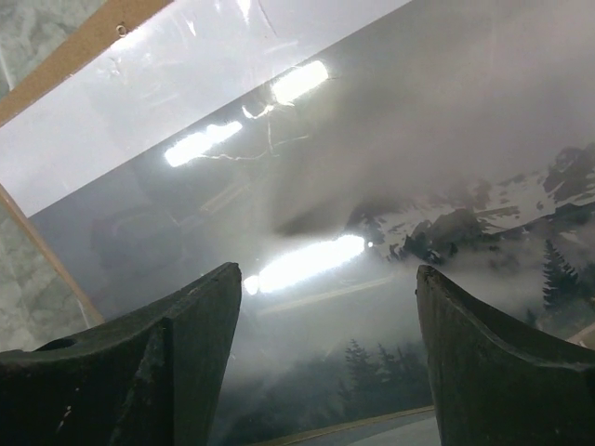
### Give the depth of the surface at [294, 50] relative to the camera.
I'd estimate 13.8 centimetres.

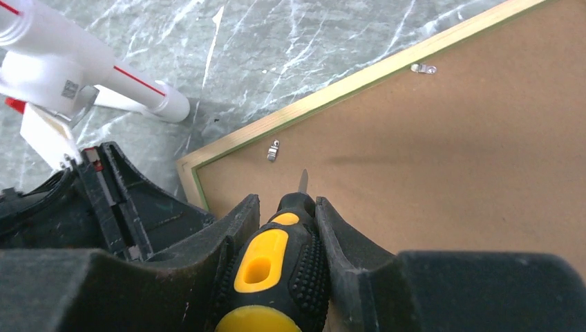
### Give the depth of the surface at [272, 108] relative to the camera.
I'd estimate 32.3 centimetres.

